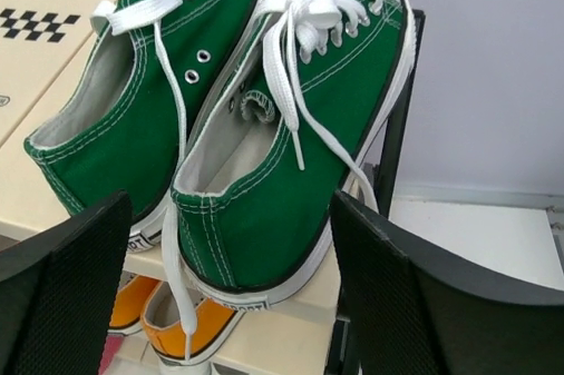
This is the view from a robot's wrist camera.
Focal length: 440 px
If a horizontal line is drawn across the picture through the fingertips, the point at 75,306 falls below it.
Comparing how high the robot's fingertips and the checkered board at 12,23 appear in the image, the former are lower.
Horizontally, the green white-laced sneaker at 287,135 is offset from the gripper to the right.
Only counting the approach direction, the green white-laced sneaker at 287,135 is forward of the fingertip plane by 1.5 in.
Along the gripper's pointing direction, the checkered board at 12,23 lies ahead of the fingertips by 9.6 in.
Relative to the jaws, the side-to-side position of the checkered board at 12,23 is 7.7 in left.
